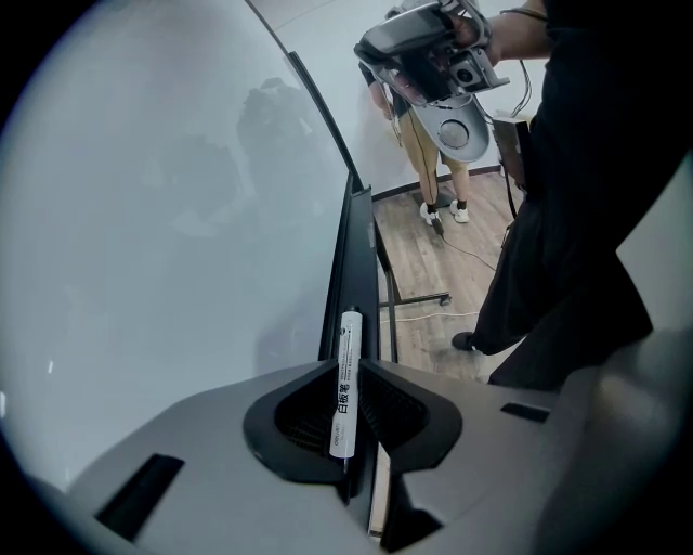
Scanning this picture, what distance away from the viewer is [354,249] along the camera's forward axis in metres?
0.201

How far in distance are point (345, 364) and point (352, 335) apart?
2.2cm

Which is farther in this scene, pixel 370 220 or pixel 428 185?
pixel 428 185

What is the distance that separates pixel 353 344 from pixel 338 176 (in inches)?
11.76

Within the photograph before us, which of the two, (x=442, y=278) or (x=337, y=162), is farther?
(x=442, y=278)

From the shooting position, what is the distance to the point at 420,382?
72mm

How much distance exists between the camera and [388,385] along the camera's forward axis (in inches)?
2.98

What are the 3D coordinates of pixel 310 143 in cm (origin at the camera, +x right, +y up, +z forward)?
(-5.4, 20.2, 19.9)

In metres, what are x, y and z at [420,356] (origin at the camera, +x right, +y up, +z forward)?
(0.369, -0.382, 0.731)

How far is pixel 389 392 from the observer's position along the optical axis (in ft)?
0.246

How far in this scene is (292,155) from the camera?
0.507 ft

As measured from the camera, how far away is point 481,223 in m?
0.993

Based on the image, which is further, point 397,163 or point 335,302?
point 397,163

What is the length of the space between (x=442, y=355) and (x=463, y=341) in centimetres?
12.5

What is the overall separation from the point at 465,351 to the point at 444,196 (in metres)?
1.311

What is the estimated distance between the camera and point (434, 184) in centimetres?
99.0

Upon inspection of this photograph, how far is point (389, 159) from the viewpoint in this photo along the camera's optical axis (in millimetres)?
1377

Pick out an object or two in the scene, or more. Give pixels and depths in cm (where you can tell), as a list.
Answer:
- whiteboard (164,218)
- black ledge (356,250): 19.8 cm
